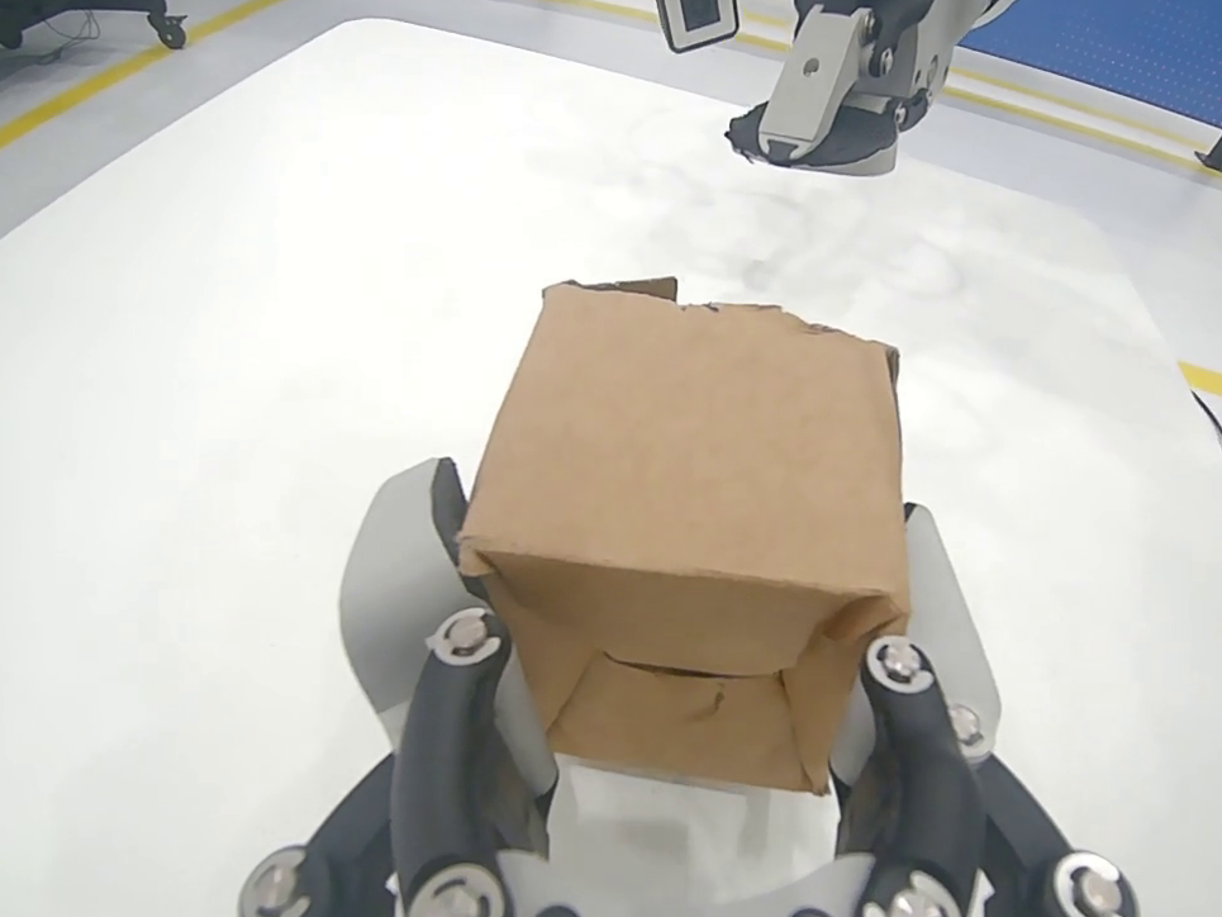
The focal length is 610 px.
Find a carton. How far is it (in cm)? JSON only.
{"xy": [690, 517], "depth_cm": 9.2}
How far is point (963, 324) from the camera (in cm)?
33.3
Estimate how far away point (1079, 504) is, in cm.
26.5
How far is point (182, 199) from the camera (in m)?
0.273
